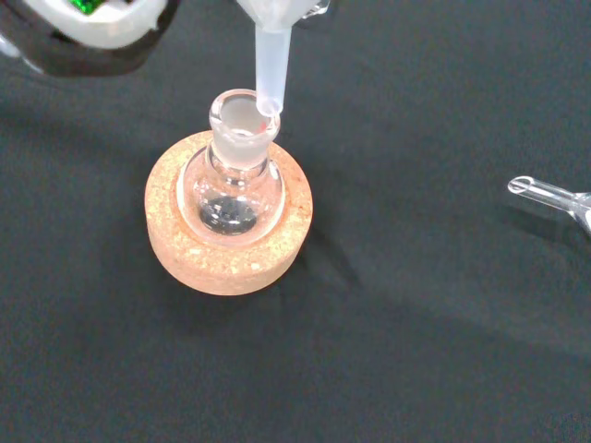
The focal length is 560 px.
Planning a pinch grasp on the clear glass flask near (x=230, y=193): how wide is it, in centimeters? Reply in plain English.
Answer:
Side to side, the width of the clear glass flask near (x=230, y=193) is about 4.3 centimeters.
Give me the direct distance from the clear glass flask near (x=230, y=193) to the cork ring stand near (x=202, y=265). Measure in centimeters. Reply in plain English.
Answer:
From the clear glass flask near (x=230, y=193) to the cork ring stand near (x=202, y=265) it is 3.5 centimeters.
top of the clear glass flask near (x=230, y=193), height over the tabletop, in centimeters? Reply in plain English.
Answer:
The top of the clear glass flask near (x=230, y=193) is 9.0 centimeters above the tabletop.
